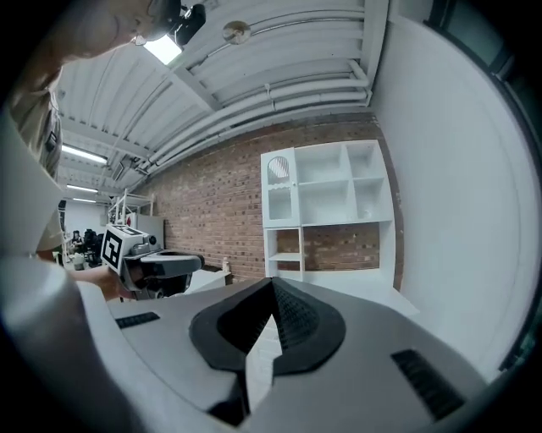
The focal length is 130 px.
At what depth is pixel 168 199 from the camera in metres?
2.07

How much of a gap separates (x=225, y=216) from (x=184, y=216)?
0.89 m

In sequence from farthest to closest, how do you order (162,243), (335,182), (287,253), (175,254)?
(162,243)
(287,253)
(335,182)
(175,254)

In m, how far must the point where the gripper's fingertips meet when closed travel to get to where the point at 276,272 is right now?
1.22

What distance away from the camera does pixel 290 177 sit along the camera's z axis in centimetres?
99.6

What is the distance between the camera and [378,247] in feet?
3.31

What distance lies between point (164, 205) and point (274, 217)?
7.963 ft

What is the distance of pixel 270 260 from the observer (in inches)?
41.28

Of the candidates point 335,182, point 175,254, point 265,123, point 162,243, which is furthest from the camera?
point 162,243

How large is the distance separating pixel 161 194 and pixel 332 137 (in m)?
3.21

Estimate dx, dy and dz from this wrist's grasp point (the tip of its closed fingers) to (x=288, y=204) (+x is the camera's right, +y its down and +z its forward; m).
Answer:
(0.134, -0.148, 0.897)

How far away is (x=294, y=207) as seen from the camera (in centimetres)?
97.0

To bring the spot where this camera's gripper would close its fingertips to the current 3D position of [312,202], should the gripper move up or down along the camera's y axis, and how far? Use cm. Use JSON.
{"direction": "up", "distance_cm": 18.2}

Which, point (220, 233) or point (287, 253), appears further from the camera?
point (220, 233)

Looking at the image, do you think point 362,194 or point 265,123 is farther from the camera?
point 265,123

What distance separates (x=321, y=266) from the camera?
1169mm

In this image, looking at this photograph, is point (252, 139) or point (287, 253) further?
point (252, 139)

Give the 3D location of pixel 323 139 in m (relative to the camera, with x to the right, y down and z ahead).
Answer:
(0.573, -0.863, 1.269)

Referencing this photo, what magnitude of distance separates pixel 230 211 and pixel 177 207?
120.9 cm

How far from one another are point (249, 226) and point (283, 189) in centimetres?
65.6

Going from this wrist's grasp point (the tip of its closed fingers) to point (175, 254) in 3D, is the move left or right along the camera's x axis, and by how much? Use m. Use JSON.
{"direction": "left", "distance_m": 0.188}

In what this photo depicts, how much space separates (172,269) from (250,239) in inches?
51.35

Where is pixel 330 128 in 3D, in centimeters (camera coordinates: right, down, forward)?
(68.2, -103.2, 125.0)

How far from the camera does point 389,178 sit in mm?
1016

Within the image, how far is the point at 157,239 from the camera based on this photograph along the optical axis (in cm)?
184.9

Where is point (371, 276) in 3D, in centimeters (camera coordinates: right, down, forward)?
(87.8, 53.9, 90.8)

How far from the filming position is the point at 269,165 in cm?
107.5
